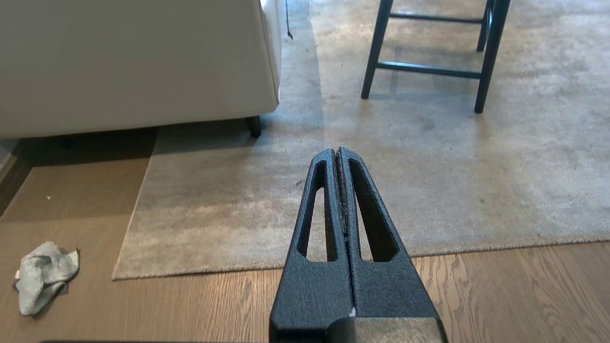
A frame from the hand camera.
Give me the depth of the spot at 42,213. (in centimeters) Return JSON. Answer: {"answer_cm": 95.1}
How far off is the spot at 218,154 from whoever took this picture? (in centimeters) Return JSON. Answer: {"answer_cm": 102.2}
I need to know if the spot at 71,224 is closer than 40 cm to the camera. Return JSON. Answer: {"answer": false}
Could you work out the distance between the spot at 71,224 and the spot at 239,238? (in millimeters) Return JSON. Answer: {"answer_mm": 496}
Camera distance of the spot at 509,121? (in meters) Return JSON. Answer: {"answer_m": 1.005}
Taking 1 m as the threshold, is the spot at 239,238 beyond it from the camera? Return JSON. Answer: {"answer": false}
